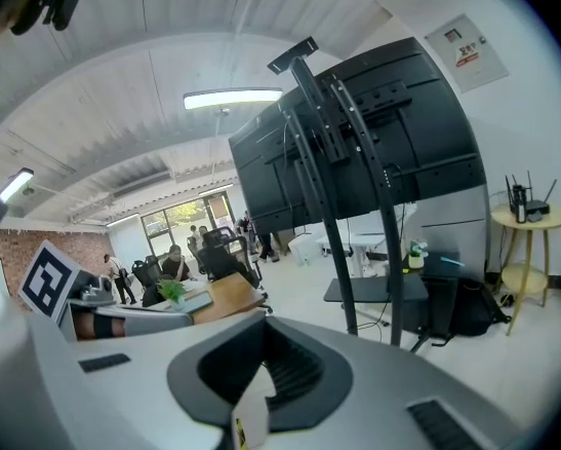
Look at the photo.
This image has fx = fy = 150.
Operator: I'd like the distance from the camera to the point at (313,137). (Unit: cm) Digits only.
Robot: 58.7
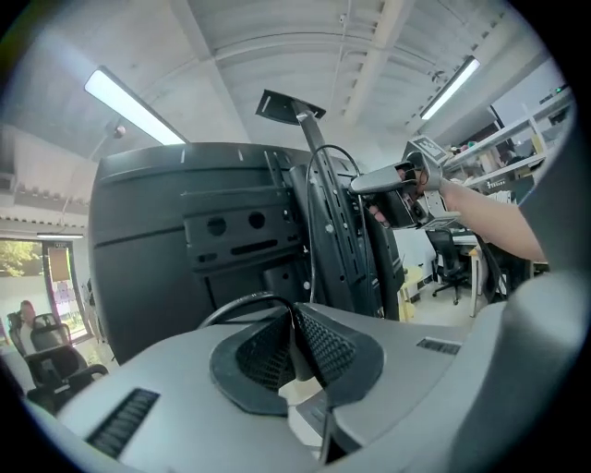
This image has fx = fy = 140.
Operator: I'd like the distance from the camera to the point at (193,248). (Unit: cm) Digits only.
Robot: 18.5
